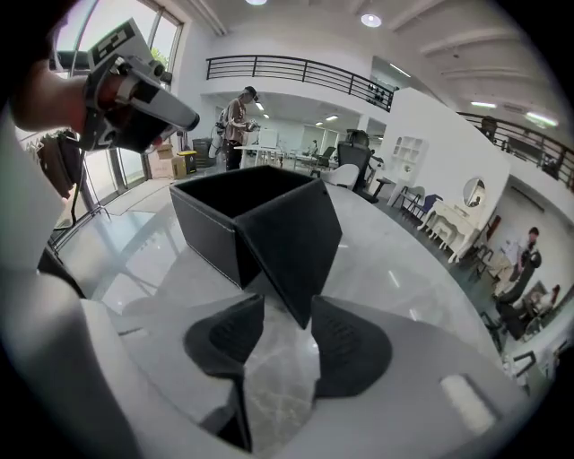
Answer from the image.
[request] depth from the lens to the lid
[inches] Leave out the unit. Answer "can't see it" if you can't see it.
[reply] 6.0
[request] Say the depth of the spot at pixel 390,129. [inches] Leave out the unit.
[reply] 123.5
